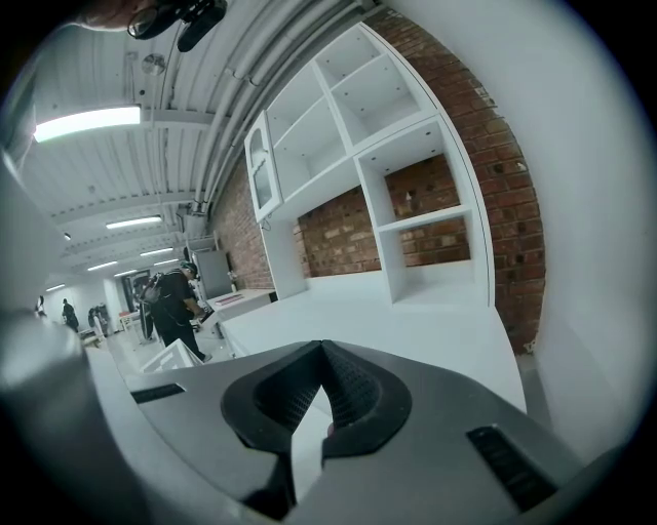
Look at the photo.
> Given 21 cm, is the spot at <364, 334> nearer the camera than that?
Nope
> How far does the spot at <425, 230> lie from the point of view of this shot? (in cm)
59.7 cm
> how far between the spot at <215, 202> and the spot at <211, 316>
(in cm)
216.5 cm
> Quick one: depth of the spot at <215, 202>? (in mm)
2498 mm
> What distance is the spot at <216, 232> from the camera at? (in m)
2.661 m
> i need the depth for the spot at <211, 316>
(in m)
1.614 m
